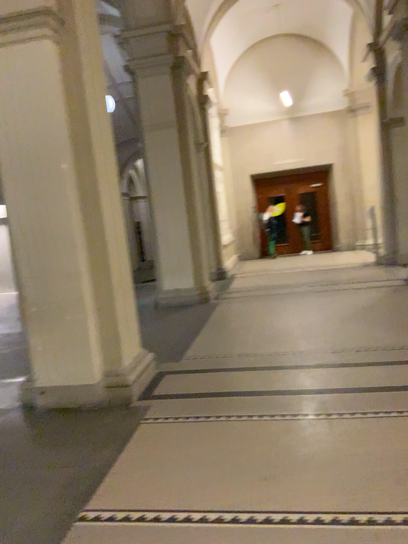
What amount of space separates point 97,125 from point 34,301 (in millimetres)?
1595

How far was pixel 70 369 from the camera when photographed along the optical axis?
391 cm

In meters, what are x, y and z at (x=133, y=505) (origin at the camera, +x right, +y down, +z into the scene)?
(-0.38, 1.26, 2.43)

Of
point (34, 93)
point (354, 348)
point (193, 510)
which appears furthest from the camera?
point (354, 348)

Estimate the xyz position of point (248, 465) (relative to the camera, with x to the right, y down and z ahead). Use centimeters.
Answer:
(26, 116, 270)

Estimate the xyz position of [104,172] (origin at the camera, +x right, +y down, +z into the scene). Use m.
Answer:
(-0.88, -0.86, 3.99)

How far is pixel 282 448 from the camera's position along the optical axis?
286 centimetres

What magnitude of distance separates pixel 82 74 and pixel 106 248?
1467 millimetres

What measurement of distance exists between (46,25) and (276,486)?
364cm

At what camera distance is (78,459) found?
3.04 m

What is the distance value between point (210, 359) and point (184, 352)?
381 millimetres

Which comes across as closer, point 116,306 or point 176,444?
point 176,444

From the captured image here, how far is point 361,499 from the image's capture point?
7.50ft

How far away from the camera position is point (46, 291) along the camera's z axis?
3.81 m

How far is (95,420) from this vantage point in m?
3.62

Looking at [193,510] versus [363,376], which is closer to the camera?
[193,510]

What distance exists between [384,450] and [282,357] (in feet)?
6.21

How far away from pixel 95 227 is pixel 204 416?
1825 millimetres

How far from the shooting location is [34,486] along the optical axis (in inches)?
109

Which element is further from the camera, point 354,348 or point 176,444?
point 354,348

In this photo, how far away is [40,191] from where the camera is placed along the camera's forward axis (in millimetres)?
3711

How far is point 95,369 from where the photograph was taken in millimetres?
3904

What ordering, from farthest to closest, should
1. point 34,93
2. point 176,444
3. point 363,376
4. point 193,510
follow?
point 363,376 → point 34,93 → point 176,444 → point 193,510
